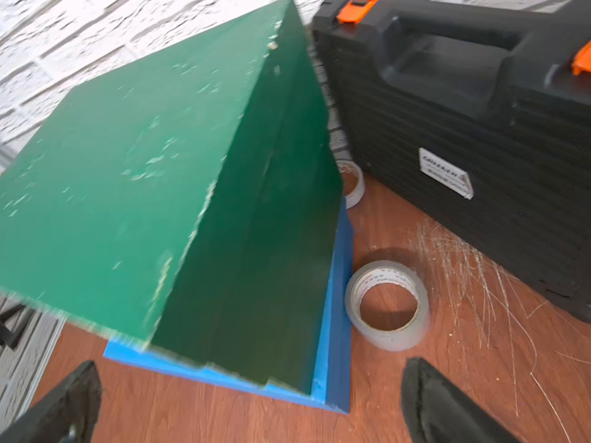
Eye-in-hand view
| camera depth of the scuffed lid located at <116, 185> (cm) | 19.2 |
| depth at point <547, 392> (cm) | 35.7 |
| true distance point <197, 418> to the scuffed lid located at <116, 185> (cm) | 40.7 |
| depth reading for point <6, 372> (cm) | 63.3 |
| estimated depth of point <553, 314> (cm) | 38.6 |
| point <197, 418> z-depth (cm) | 46.4 |
